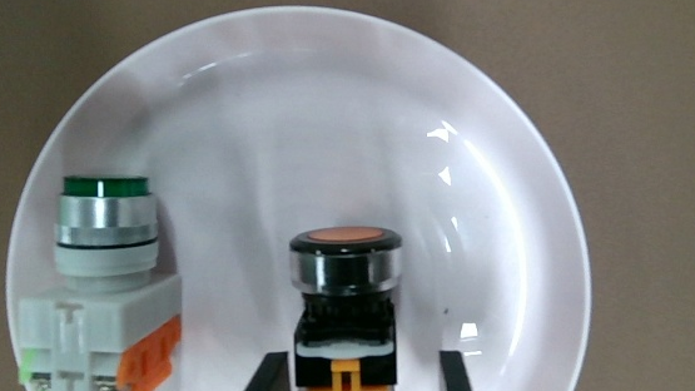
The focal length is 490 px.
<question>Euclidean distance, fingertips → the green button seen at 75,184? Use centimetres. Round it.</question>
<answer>about 11 cm</answer>
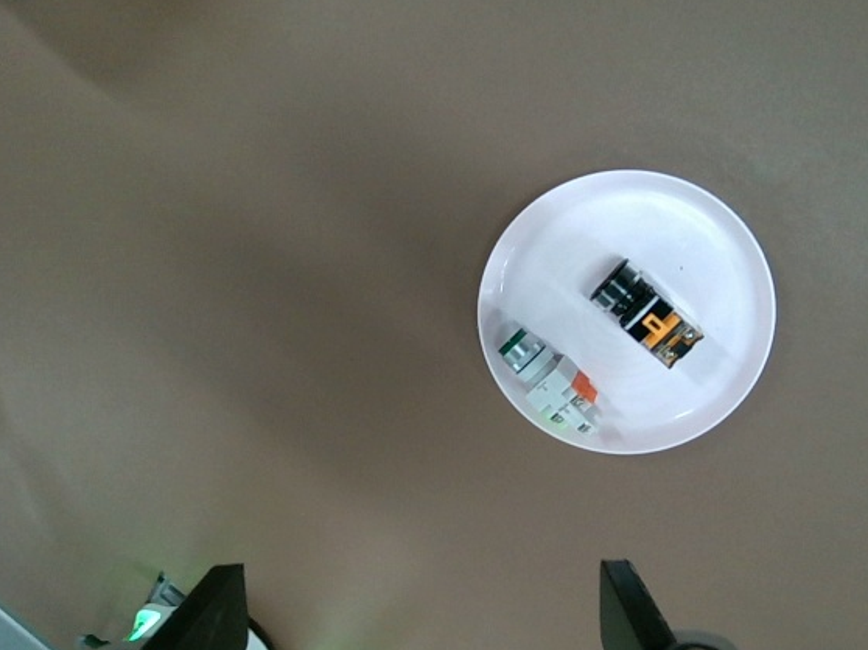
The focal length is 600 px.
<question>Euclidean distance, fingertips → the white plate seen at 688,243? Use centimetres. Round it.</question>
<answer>about 29 cm</answer>
